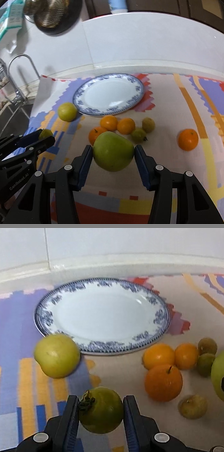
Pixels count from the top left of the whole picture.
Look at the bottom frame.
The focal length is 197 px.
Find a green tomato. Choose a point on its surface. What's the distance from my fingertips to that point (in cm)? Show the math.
Where the fingertips would meet: pixel (100, 402), depth ≈ 13.1 cm
Green tomato: pixel (101, 414), depth ≈ 10.6 cm
Ahead = object depth - fingertip depth = 10.6 - 13.1 = -2.5 cm
Right of the fingertips ≈ 0.1 cm
Down from the fingertips ≈ 0.1 cm
Total distance = sqrt(ahead^2 + right^2 + down^2) = sqrt((-2.5)^2 + 0.1^2 + 0.1^2) = 2.5 cm
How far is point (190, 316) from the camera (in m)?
0.317
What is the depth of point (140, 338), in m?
0.260
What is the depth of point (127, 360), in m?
0.242
